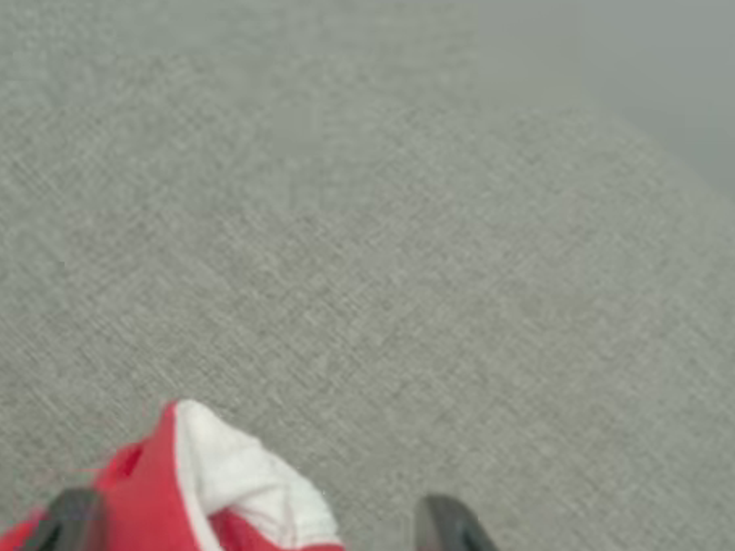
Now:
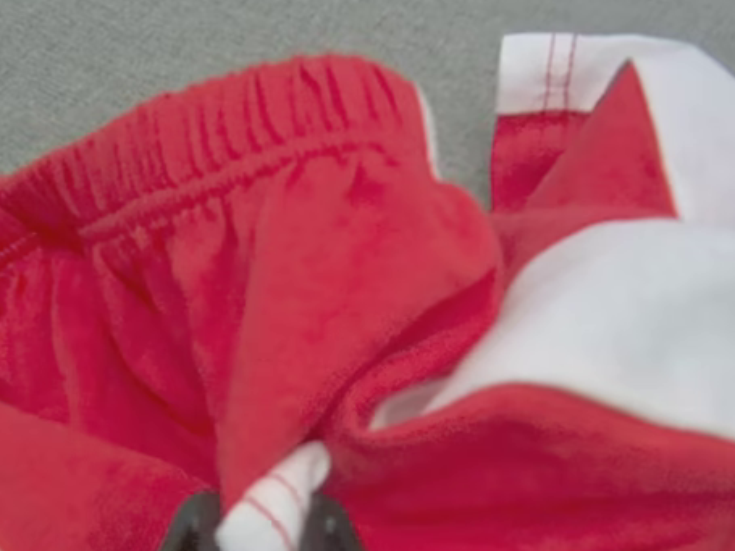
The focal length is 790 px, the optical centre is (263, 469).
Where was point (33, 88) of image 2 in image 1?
out of view
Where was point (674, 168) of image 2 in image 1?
out of view
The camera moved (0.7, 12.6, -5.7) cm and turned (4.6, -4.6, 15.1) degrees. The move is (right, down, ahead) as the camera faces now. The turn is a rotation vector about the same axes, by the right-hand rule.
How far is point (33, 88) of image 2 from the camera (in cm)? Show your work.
Same point in image 1: out of view, so can't triangulate
Depth ≈ 23.2 cm
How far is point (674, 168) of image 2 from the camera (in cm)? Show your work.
Same point in image 1: out of view, so can't triangulate
Depth ≈ 15.3 cm
